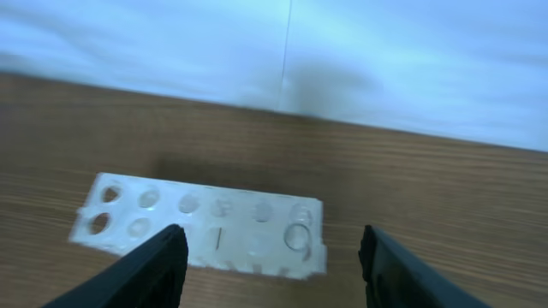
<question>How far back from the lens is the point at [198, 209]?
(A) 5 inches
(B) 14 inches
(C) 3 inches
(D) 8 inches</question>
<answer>(D) 8 inches</answer>
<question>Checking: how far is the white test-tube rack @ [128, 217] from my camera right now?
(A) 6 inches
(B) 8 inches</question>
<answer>(B) 8 inches</answer>
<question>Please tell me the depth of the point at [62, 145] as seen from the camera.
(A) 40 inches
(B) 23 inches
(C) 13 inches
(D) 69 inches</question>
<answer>(C) 13 inches</answer>
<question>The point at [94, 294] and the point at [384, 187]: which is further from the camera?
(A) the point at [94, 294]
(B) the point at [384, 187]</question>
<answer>(B) the point at [384, 187]</answer>
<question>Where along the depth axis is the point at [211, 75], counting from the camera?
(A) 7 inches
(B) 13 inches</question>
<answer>(B) 13 inches</answer>
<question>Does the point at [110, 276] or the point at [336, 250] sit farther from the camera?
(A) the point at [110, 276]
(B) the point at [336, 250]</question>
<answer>(B) the point at [336, 250]</answer>
